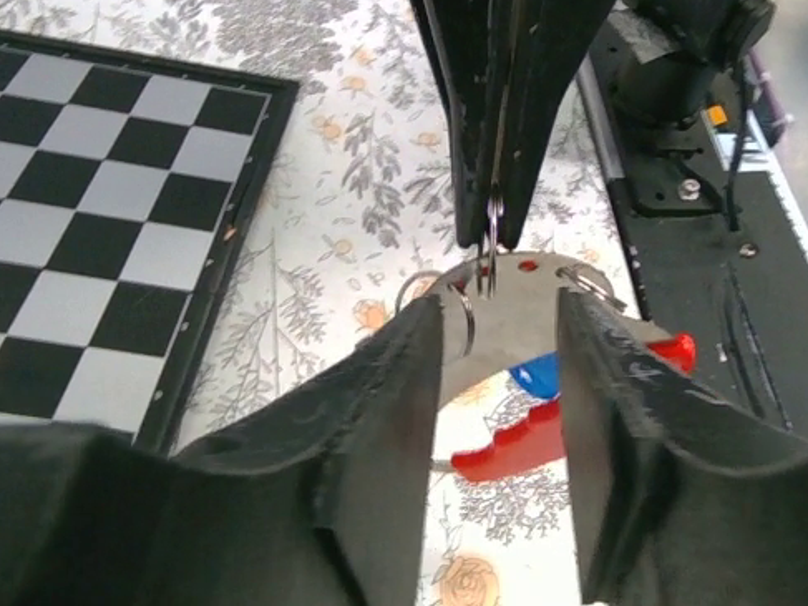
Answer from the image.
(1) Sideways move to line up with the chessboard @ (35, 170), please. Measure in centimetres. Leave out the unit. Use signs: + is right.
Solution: -24.9
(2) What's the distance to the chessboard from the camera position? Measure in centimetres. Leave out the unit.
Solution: 37.7
